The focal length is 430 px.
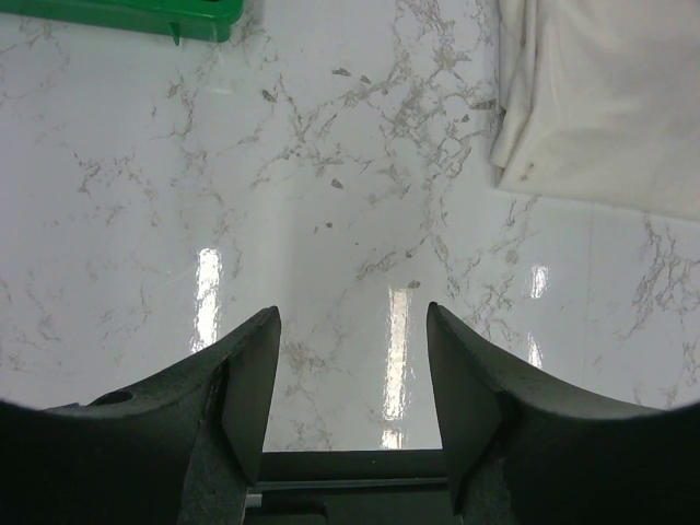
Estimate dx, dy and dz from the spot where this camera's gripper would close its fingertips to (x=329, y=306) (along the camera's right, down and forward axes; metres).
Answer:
(-0.020, 0.016, 0.197)

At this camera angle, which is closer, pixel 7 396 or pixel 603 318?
pixel 7 396

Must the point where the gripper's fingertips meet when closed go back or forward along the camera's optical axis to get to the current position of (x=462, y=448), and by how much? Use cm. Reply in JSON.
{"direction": "back", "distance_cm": 4.7}

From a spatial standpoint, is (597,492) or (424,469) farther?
(424,469)

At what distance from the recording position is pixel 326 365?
346mm

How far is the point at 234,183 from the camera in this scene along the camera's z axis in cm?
33.3

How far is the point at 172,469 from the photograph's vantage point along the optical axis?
0.064m

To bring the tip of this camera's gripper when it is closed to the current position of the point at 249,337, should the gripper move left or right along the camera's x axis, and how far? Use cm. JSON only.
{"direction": "left", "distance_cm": 2.6}

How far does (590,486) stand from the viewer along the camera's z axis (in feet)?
0.172

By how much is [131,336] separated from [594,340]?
15.54 inches

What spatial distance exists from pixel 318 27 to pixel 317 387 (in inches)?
11.45

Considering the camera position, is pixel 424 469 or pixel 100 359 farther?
pixel 424 469

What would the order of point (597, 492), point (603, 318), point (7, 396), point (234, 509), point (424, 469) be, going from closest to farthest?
point (597, 492)
point (234, 509)
point (7, 396)
point (424, 469)
point (603, 318)

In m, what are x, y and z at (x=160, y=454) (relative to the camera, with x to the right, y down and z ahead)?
(-0.028, 0.027, 0.060)

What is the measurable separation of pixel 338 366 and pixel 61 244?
226 millimetres

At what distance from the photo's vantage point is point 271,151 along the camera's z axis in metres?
0.338

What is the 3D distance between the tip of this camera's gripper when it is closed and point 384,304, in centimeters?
20.8

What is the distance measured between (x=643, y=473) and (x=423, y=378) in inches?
12.95

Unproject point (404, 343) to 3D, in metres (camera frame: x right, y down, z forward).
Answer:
(0.040, 0.066, 0.358)

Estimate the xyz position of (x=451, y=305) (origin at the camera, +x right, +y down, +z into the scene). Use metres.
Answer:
(0.081, 0.035, 0.366)

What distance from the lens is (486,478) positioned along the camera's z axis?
84mm

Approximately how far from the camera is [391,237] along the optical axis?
35.6 cm

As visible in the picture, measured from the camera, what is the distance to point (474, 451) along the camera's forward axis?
0.299 feet

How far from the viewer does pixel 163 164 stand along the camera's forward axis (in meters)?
0.323

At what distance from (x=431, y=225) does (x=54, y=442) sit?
336 millimetres

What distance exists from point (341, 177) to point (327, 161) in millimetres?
17

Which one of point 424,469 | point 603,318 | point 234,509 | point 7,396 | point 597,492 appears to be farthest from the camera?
point 603,318
